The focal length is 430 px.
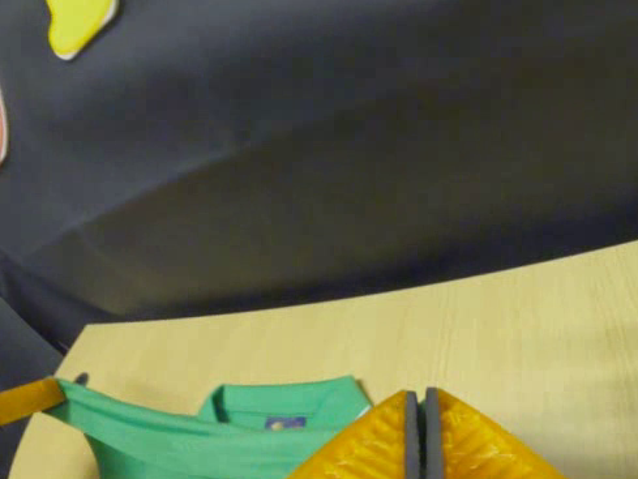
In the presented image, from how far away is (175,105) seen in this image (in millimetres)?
308

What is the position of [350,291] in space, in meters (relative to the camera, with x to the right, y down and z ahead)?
(0.030, 0.058, 0.406)

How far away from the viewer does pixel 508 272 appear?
0.303 meters

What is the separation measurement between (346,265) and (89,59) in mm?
328

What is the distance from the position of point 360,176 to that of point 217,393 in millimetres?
249

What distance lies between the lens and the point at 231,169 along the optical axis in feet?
1.098

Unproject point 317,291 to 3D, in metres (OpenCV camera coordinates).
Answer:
(-0.002, 0.059, 0.419)

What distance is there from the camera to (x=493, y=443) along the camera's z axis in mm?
96

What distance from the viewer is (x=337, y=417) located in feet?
0.872

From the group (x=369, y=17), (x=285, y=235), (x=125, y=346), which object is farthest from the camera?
(x=125, y=346)

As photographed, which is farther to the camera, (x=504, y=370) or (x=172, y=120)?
(x=172, y=120)

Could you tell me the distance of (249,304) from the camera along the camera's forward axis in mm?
465

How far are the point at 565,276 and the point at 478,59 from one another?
0.186m

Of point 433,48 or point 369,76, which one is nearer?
point 433,48

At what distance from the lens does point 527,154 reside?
25.2 centimetres

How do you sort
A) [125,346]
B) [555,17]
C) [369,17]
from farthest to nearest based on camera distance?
[125,346]
[369,17]
[555,17]

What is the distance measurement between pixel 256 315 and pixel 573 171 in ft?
1.113

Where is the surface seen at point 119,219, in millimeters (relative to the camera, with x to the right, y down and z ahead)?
(-226, -22, 432)

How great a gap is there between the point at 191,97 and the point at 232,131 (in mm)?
47

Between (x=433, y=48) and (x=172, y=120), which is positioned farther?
(x=172, y=120)

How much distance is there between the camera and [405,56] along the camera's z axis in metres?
0.231

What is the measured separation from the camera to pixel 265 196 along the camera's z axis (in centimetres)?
34.6

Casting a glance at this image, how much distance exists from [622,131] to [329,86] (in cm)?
20.3
